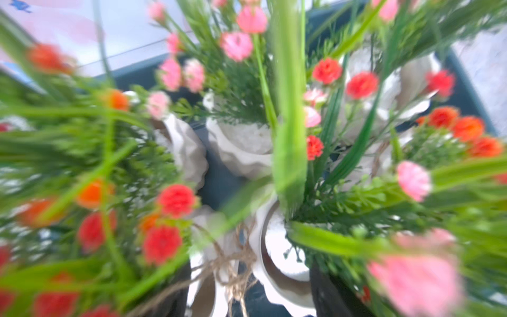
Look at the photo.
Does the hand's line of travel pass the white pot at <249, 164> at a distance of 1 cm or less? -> No
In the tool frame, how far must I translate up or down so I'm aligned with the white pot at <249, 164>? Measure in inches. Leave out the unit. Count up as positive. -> 1.0
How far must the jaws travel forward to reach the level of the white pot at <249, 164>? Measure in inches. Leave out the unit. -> 2.2
